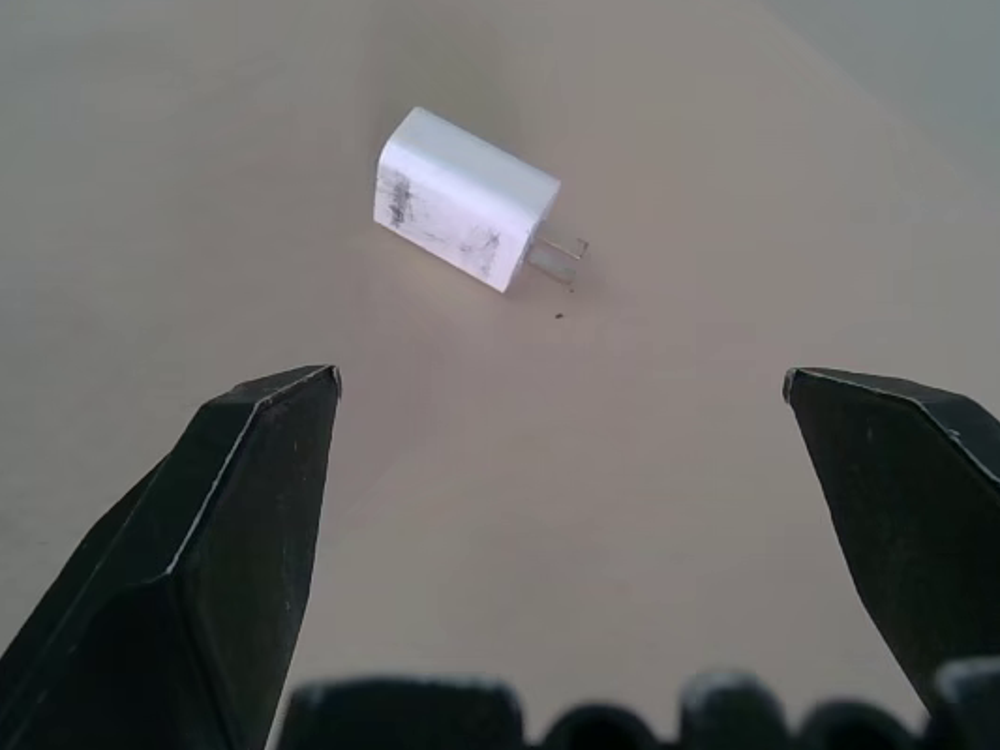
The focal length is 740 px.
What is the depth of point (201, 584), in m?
0.060
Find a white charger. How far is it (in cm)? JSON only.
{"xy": [468, 201], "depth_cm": 20.3}
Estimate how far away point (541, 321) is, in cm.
23.1
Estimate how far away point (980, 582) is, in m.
0.067
